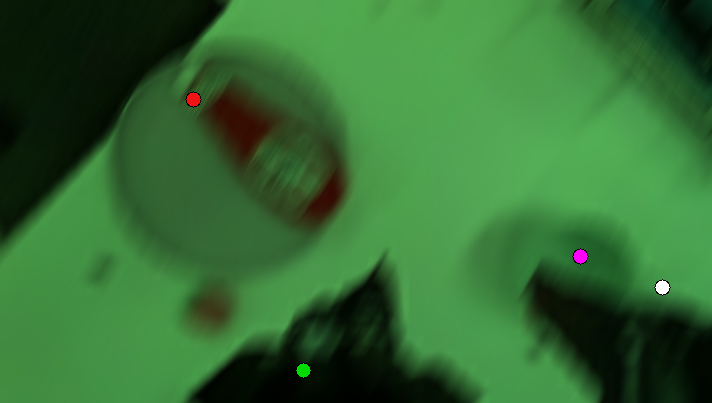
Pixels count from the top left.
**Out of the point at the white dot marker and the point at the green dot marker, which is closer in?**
point at the green dot marker

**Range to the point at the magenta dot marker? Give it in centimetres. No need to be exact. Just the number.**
61

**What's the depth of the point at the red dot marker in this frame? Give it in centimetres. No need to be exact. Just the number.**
56

